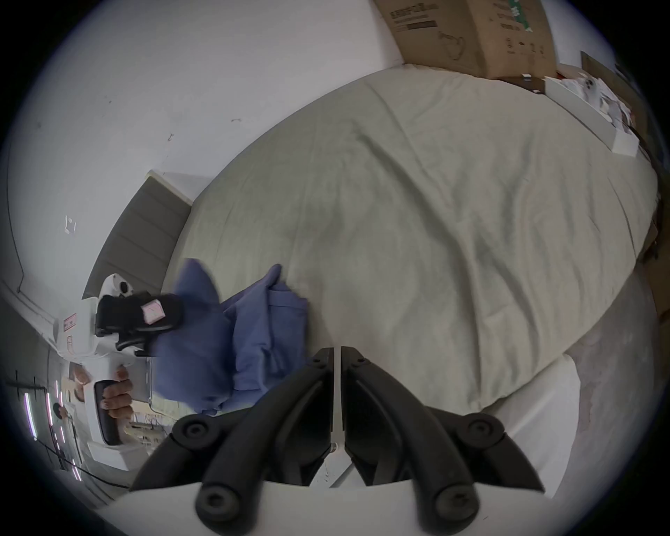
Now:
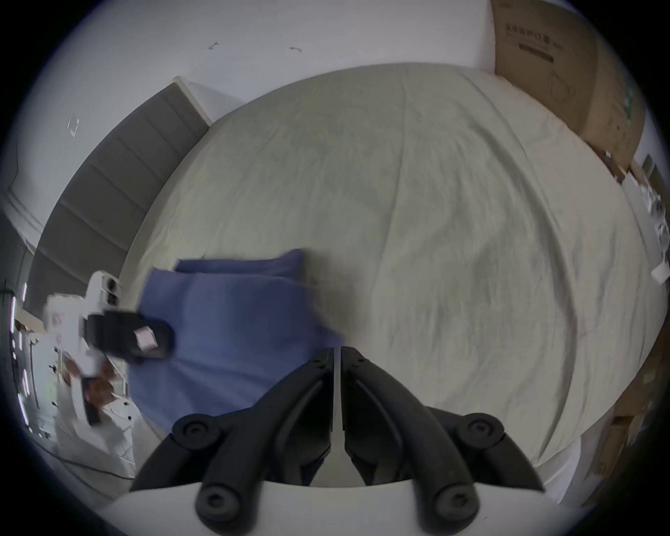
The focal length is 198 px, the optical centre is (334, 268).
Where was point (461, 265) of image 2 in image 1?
[336, 248]
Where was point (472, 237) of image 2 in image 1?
[344, 226]
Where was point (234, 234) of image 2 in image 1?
[220, 281]
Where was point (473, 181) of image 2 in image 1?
[349, 185]
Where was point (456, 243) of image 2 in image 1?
[333, 235]
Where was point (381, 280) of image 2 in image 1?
[291, 276]
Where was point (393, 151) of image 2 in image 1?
[299, 191]
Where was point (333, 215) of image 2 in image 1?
[267, 249]
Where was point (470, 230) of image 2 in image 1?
[344, 222]
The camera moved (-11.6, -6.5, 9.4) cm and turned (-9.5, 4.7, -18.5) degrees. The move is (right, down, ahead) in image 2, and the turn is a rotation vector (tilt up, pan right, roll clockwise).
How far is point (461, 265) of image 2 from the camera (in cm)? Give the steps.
Match in image 1: (336, 248)
Lens distortion: too large to triangulate
Depth by eye ≈ 15.4 cm
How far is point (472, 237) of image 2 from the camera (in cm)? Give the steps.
Match in image 1: (344, 226)
Lens distortion: too large to triangulate
Depth by eye ≈ 16.1 cm
